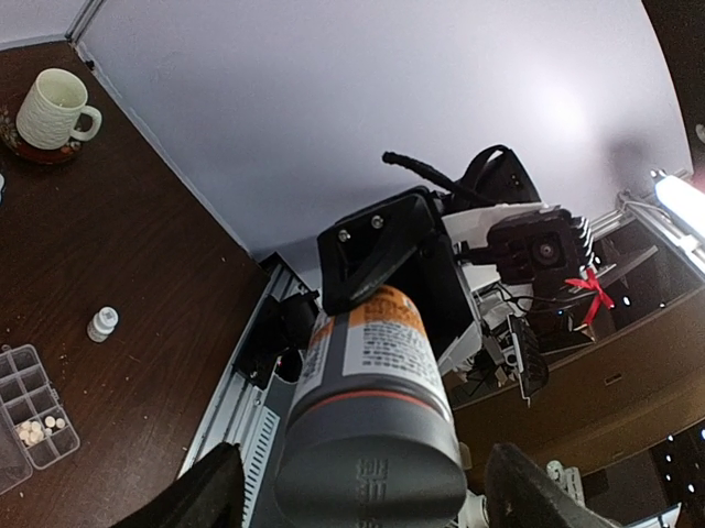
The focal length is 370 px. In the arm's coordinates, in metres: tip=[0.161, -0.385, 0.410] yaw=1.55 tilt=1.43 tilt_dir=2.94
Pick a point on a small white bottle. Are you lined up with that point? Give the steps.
Small white bottle: pixel (104, 321)
Going straight down, the gripper lands at: (366, 466)
Offset right in the image ≈ -0.063 m
Offset up in the image ≈ 0.209 m
Image right, in the arm's axes = (cos(yaw), sin(yaw)) = (cos(1.55), sin(1.55)) = (0.021, 1.000)
Image up, in the arm's axes = (-sin(yaw), cos(yaw)) = (-1.000, 0.021)
Move = offset right × image right + offset up × image up = -0.063 × (0.021, 1.000) + 0.209 × (-1.000, 0.021) = (-0.210, -0.059) m
Goal = tip + move = (0.161, -0.385) + (-0.210, -0.059) = (-0.049, -0.444) m
Distance to move = √((-0.210)² + (-0.059)²) = 0.218 m
Lined up (within 0.02 m)? 0.218 ≥ 0.02, so no
